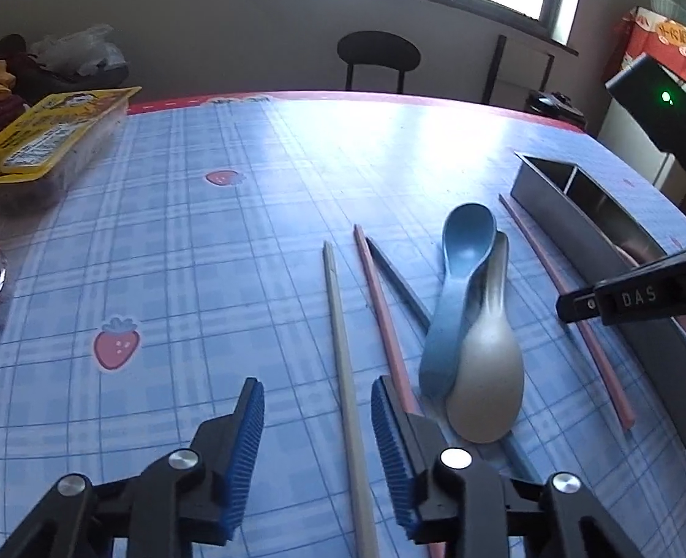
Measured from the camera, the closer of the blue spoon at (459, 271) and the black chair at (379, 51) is the blue spoon.
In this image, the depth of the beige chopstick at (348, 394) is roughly 0.153m.
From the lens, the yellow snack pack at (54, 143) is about 0.209m away.
